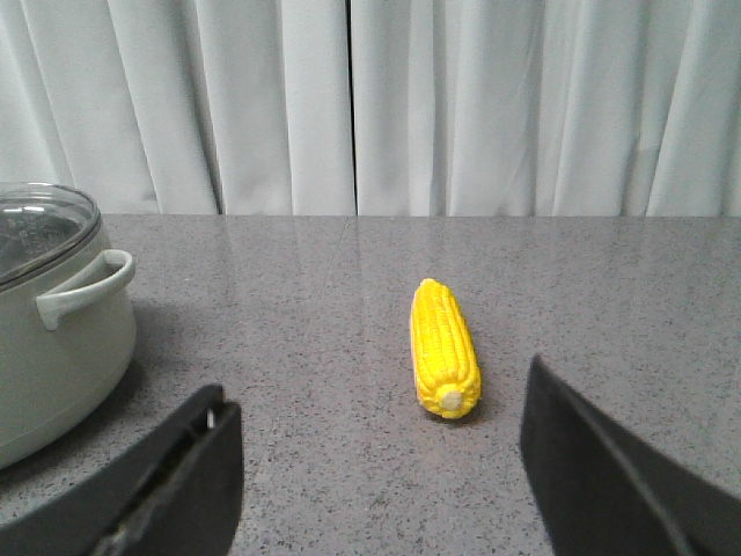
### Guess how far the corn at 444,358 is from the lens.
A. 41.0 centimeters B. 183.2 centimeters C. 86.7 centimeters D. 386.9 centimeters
A.

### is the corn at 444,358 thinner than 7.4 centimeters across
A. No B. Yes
B.

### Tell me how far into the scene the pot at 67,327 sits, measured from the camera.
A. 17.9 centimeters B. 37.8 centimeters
B.

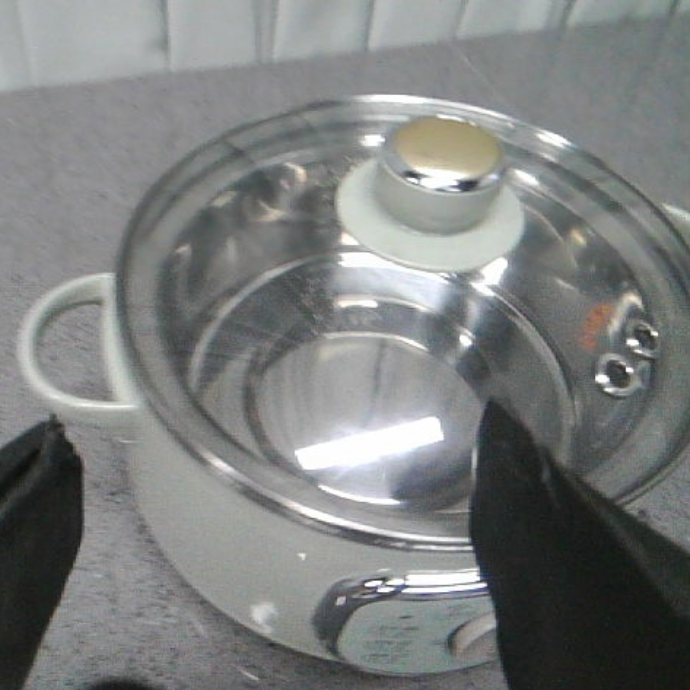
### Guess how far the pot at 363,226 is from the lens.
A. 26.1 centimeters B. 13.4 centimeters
A.

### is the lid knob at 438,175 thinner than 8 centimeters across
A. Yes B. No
A.

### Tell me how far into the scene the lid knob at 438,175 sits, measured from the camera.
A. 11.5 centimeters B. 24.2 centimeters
B.

